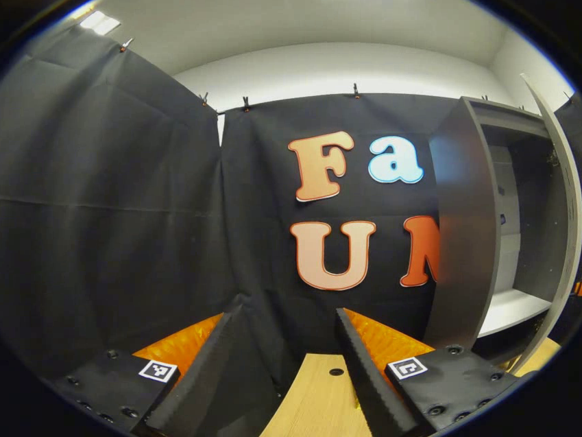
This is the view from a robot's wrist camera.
est. distance point (x=394, y=205) to the cabinet located at (x=464, y=239) - 381 millimetres
measured depth of point (x=344, y=282) - 854 millimetres
the cabinet located at (x=464, y=239) depth (from camera) - 444 millimetres
closest between point (x=315, y=51) and point (x=453, y=178) - point (x=453, y=178)
